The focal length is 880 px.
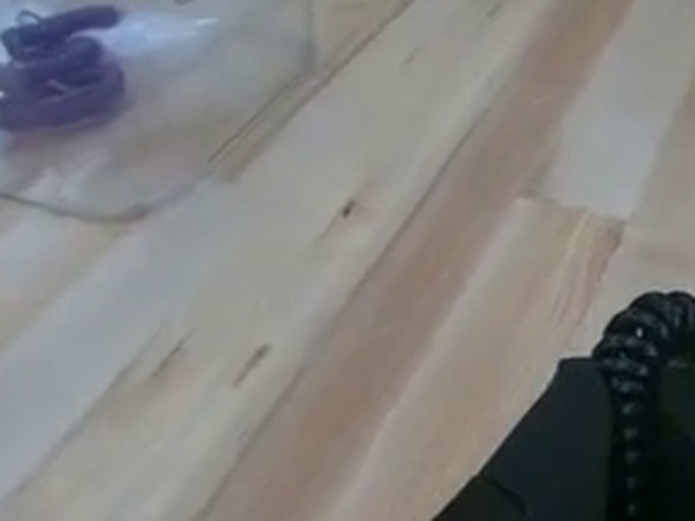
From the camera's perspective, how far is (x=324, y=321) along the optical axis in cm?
31.0

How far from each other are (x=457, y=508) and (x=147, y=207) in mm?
318

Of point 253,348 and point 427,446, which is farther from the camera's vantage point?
point 253,348

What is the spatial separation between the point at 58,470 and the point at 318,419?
76 mm

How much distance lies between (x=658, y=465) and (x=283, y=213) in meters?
0.278

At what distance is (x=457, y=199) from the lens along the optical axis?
1.145 feet

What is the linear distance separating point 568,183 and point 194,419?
16.6cm

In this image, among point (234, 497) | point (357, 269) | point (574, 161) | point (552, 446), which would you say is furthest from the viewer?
point (574, 161)

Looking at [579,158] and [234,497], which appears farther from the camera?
[579,158]

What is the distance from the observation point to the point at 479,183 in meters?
0.354

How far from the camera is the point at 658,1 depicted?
449 millimetres

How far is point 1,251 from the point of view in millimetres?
367

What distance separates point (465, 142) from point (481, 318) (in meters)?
0.105

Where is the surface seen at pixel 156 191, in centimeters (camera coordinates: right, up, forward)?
(-7.4, 2.8, 38.1)

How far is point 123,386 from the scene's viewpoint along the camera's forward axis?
304 millimetres

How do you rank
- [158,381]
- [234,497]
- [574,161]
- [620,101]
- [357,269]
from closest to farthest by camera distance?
[234,497]
[158,381]
[357,269]
[574,161]
[620,101]

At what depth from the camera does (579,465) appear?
2.94 inches

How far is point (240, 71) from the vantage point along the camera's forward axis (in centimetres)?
40.4

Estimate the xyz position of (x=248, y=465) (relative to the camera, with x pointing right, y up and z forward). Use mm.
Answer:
(-28, -60, 272)

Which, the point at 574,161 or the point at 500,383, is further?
the point at 574,161

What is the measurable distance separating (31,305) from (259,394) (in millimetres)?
98

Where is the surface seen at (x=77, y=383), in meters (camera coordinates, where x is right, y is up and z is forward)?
(-0.084, -0.040, 0.308)

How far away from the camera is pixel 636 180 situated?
34.1cm
